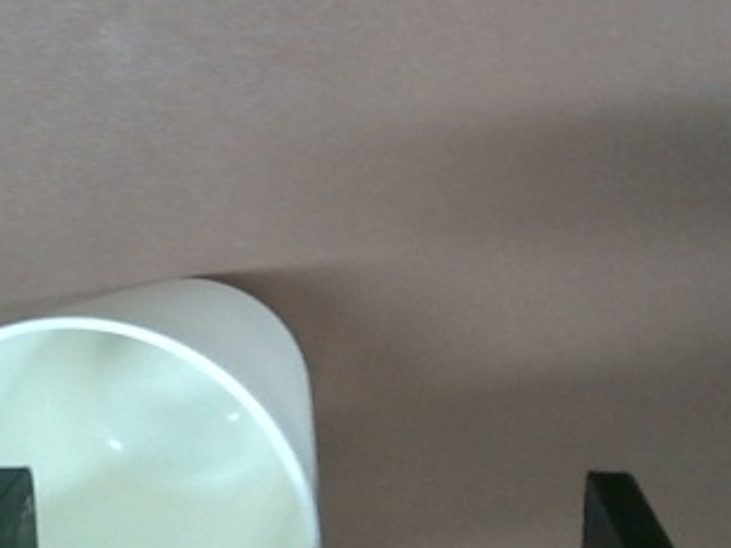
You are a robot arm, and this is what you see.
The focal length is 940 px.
Question: What depth does the camera see the surface at (92, 25) at (centimeters)? A rough figure will do.
Answer: Roughly 22 centimetres

Question: Please report the distance between the lens and the cup near (92, 525). Answer in centimeters. A rough figure will do.
Answer: Roughly 21 centimetres

Question: The surface at (99, 51) is how far from the camera (centimeters)? A rough figure will do.
Answer: Roughly 22 centimetres

Question: i need the depth for the surface at (145, 455)
Answer in centimeters. A rough figure will do.
Answer: Roughly 23 centimetres

